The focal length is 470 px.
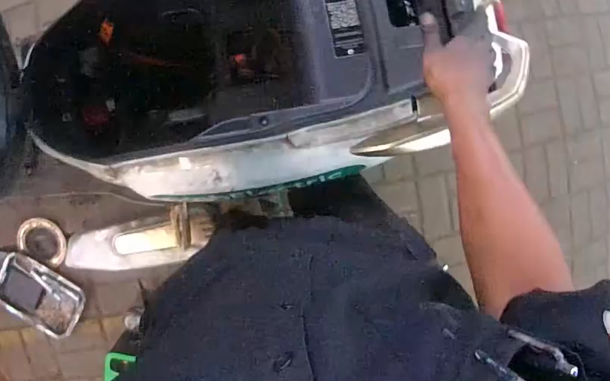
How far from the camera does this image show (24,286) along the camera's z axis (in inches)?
51.48

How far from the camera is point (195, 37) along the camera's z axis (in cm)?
73.6

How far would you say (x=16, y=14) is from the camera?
1227 millimetres

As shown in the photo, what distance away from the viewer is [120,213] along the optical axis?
1.299 metres

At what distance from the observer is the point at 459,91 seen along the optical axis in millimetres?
501

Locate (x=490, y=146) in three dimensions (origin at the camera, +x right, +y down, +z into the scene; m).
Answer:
(0.198, -0.044, 0.466)

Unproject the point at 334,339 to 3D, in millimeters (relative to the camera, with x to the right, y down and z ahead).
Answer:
(20, 87, 264)

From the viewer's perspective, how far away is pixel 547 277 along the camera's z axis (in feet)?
1.190

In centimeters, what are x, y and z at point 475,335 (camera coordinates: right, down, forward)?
(10.1, 8.3, 25.0)

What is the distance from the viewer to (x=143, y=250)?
128.3cm

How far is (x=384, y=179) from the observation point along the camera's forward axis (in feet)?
4.721

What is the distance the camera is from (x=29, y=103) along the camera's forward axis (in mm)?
738
